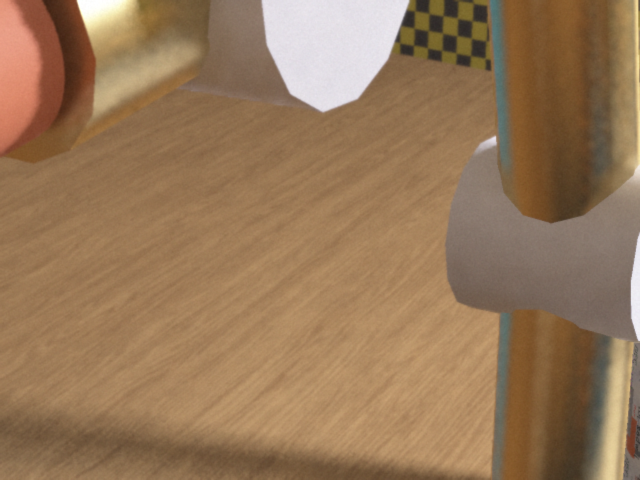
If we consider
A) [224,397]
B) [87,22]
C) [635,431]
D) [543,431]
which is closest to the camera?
[87,22]

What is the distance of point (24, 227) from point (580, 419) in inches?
107.34

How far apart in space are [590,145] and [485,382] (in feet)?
6.68

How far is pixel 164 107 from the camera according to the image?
422.2 cm

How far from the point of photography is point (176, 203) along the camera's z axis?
348.6cm

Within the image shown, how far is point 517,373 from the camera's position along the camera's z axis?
0.68m

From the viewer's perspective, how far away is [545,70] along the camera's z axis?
24.39 inches

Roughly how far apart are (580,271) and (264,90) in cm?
29.4

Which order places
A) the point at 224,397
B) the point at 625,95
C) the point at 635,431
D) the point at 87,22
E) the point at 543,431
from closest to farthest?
the point at 87,22 < the point at 625,95 < the point at 543,431 < the point at 635,431 < the point at 224,397

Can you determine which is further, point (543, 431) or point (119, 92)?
point (543, 431)

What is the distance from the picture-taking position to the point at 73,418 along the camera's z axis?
2.50 meters

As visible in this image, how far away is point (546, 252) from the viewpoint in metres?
0.65

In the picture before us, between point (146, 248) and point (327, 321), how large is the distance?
48.8 cm

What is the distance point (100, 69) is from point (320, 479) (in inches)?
79.52

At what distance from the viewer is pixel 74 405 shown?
2.54 m

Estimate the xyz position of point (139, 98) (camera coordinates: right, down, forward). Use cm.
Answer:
(-3.7, -2.9, 36.1)

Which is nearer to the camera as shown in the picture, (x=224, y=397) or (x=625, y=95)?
(x=625, y=95)

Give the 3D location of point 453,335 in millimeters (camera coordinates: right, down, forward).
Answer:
(216, 155, 2832)

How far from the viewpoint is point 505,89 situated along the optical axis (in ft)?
2.09

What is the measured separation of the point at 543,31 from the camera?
612 millimetres

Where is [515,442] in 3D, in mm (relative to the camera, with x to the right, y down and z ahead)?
(77, 80, 693)

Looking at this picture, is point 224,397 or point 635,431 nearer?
point 635,431

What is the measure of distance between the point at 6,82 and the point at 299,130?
3.72 meters
